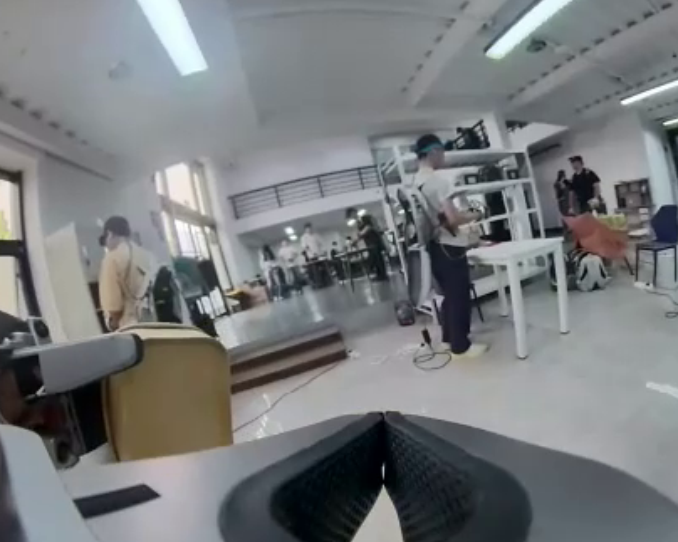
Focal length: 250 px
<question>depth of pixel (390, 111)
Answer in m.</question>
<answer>2.97 metres</answer>
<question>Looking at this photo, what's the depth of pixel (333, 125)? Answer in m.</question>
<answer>2.94 metres</answer>
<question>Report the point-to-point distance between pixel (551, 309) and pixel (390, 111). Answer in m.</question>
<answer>2.99 metres</answer>
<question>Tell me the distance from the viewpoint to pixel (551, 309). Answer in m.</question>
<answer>1.88 metres</answer>
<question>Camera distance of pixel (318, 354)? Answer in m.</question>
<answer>2.47 metres</answer>
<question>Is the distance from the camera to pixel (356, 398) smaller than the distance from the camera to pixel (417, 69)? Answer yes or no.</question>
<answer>Yes</answer>
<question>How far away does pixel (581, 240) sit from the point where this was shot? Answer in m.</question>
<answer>2.13 metres</answer>
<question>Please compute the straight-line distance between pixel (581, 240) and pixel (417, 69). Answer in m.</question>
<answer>2.75 metres</answer>
